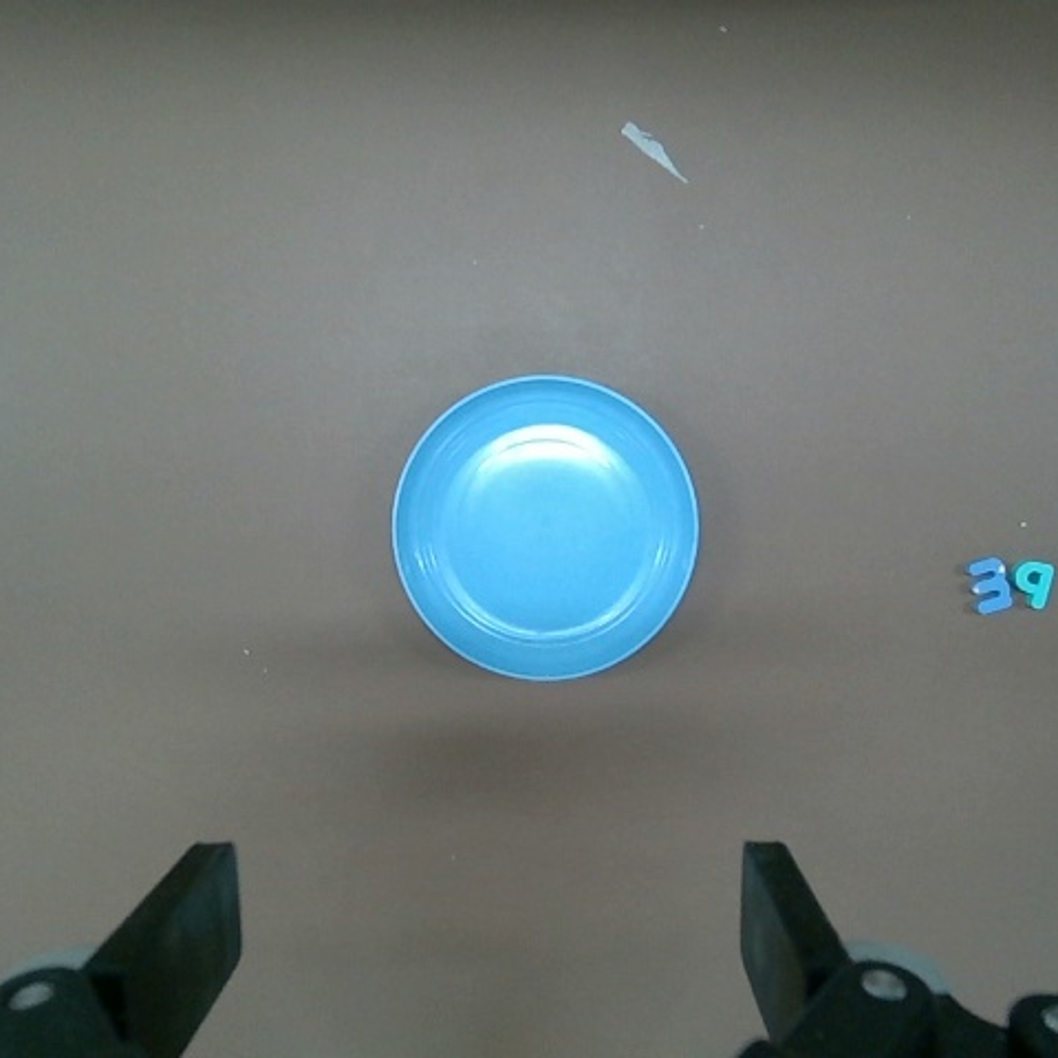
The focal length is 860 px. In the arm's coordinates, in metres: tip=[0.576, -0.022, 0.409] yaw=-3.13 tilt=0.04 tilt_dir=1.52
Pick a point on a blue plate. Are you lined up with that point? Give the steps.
Blue plate: pixel (545, 532)
Spot straight below the gripper: (533, 556)
Error right in the picture ≈ 0.009 m
Error up in the picture ≈ 0.016 m
Picture right, in the arm's axes = (cos(yaw), sin(yaw)) = (cos(-3.13), sin(-3.13)) = (-1.000, -0.012)
Picture up, in the arm's axes = (-sin(yaw), cos(yaw)) = (0.012, -1.000)
Move = error right · picture right + error up · picture up = 0.009 · (-1.000, -0.012) + 0.016 · (0.012, -1.000) = (-0.009, -0.016) m
Goal = tip + move = (0.576, -0.022) + (-0.009, -0.016) = (0.567, -0.038) m
Distance to move = √((-0.009)² + (-0.016)²) = 0.018 m
Lined up (within 0.02 m)? 0.018 < 0.02, so yes
